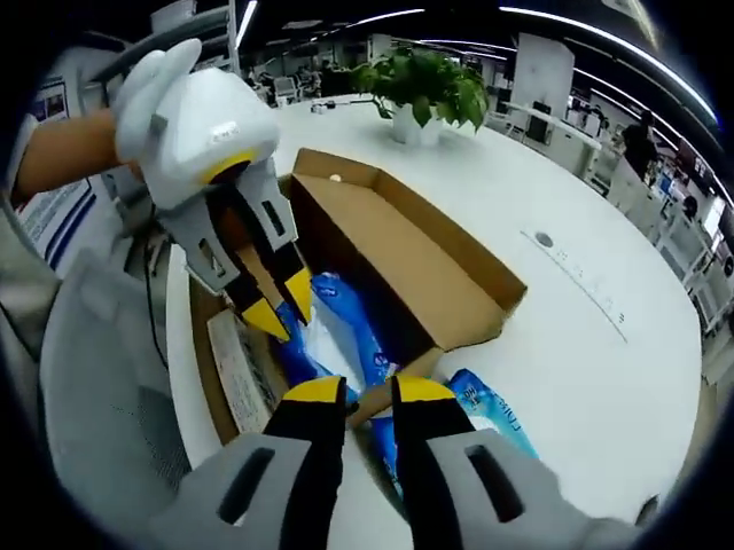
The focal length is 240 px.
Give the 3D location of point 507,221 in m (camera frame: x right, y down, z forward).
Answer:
(0.251, -0.088, 0.379)

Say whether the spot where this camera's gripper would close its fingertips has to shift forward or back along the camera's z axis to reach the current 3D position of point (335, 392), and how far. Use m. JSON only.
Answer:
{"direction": "back", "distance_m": 0.038}

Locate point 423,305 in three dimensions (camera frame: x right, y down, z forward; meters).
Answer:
(0.041, 0.026, 0.177)

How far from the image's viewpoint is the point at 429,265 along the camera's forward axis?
0.25 meters

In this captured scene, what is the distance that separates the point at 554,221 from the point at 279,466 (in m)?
0.56

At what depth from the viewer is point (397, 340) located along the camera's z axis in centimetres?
18.4

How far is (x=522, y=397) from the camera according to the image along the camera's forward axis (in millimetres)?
189

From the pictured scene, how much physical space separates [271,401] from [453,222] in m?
0.28

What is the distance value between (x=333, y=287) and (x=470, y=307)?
0.13 m

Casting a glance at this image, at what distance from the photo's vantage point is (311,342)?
18.5 centimetres

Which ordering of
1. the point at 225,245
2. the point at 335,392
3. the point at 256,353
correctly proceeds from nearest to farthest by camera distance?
the point at 335,392 < the point at 225,245 < the point at 256,353

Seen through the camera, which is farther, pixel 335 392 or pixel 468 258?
pixel 468 258

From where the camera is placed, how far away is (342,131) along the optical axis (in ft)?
2.36

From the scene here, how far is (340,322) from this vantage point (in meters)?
0.20

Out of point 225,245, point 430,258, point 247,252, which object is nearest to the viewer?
point 225,245

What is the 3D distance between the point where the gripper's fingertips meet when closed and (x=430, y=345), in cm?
3.7

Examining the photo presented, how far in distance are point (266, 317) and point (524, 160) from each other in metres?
0.83

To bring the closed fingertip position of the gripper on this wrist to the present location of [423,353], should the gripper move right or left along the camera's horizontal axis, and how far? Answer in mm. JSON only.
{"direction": "right", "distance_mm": 27}

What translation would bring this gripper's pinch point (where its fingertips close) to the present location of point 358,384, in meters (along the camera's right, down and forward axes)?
(-0.019, 0.030, 0.040)

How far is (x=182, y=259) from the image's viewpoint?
12.84 inches

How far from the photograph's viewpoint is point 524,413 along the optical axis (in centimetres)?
17.6

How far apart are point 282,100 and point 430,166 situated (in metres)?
1.28

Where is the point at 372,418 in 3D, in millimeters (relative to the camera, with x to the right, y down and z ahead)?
(3, 111, 156)

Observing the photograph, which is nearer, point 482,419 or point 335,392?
point 335,392

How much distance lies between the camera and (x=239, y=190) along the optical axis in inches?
5.29

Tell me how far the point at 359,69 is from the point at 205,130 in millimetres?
614

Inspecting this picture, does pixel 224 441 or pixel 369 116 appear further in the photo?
pixel 369 116
